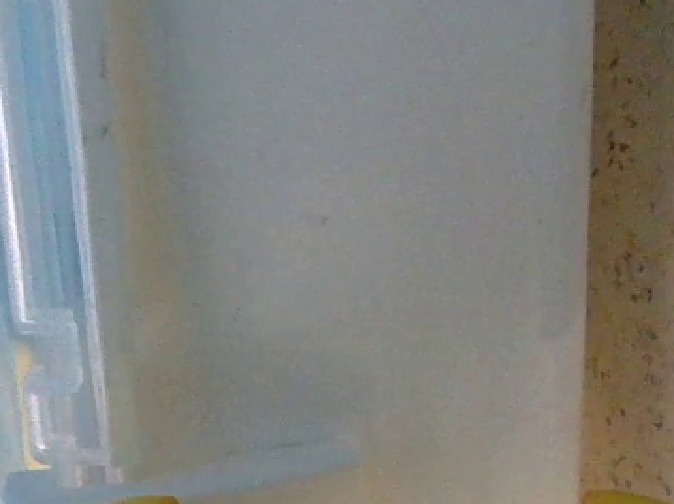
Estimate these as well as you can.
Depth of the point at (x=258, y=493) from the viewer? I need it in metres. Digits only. 0.086
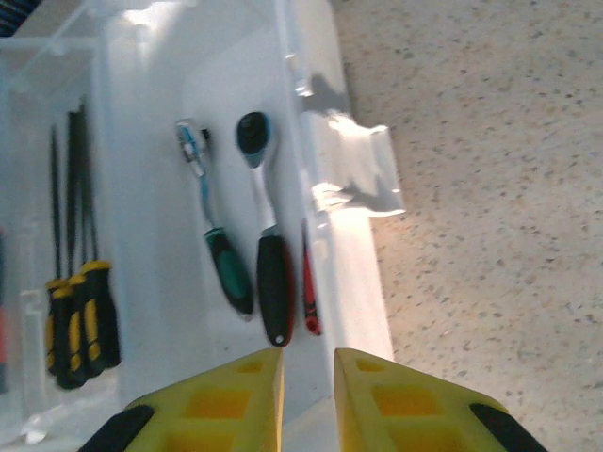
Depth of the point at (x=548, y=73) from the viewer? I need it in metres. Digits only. 0.164
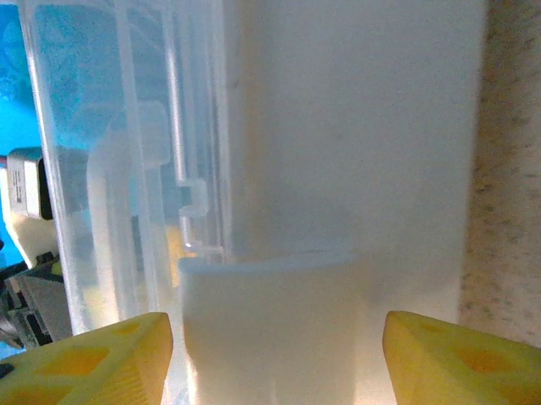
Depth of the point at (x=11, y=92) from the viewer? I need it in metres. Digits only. 0.643
